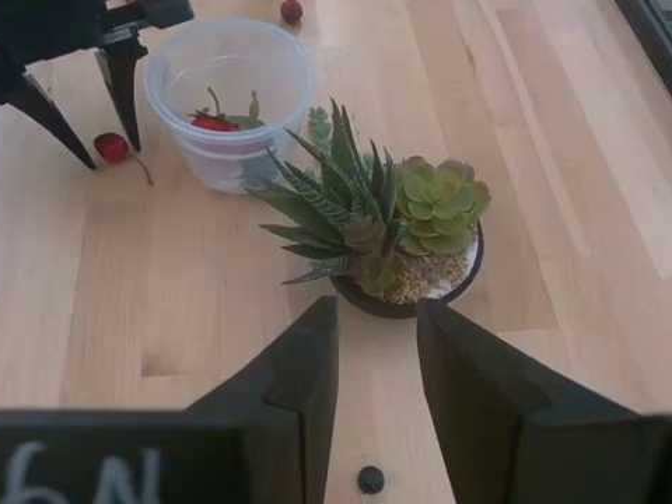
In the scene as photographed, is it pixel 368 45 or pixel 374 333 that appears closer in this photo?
pixel 374 333

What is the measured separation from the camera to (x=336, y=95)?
39.8 cm

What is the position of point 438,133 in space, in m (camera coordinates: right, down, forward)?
(0.089, -0.102, 0.388)

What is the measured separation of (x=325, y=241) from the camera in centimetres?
23.7

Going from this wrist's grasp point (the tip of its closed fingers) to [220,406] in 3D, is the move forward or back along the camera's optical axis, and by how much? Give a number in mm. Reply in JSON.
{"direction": "back", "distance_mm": 53}

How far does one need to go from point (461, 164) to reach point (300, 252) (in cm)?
11.4

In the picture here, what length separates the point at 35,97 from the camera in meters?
0.294

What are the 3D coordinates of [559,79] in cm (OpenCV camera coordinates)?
(21.6, -16.7, 43.4)

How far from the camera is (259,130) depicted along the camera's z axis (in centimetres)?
28.1

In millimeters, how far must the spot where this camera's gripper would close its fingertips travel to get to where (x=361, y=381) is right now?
190

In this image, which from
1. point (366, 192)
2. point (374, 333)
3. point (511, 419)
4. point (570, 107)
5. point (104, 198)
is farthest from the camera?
point (570, 107)

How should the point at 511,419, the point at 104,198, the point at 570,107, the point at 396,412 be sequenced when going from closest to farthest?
the point at 511,419 < the point at 396,412 < the point at 104,198 < the point at 570,107

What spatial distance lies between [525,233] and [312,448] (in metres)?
0.327

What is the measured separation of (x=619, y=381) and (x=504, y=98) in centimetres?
25.8

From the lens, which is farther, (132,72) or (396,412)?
(132,72)

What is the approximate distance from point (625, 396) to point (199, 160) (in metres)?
0.329

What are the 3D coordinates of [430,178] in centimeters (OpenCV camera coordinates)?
(5.6, -4.4, 26.9)

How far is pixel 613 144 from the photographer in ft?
1.317

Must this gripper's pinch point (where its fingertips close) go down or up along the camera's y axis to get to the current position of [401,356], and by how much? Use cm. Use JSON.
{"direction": "down", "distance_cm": 5.0}

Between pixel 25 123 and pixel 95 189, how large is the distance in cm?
9.0

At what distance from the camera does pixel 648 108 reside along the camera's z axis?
42.6cm

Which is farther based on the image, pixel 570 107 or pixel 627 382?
pixel 570 107

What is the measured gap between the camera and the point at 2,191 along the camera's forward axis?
32.6cm

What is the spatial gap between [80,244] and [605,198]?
1.341ft

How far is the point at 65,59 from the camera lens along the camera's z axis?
15.33 inches

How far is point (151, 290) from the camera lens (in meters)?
0.303

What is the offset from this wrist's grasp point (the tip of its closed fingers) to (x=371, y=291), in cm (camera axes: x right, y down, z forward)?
(0.8, 0.3, 13.5)
